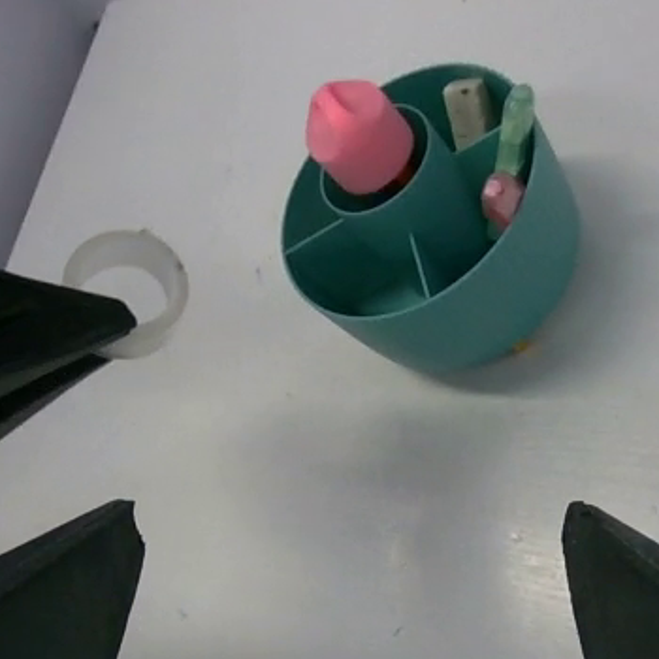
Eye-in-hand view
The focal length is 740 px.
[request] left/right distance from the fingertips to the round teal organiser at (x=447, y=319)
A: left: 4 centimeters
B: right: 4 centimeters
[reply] B: right: 4 centimeters
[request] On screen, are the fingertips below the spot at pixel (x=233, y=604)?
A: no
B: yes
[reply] A: no
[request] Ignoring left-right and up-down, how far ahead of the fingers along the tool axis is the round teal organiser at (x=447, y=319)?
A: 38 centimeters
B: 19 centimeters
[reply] B: 19 centimeters
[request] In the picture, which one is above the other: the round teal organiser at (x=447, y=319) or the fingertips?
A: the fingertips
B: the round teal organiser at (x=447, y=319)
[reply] B: the round teal organiser at (x=447, y=319)
